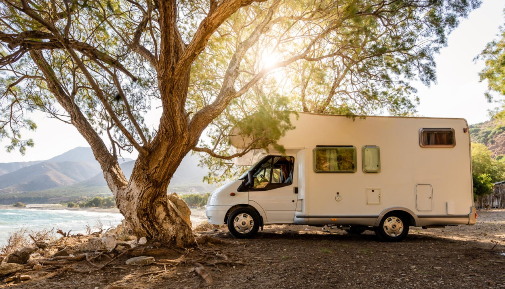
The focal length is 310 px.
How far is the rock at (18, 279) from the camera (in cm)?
423.4
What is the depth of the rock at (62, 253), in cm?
544.1
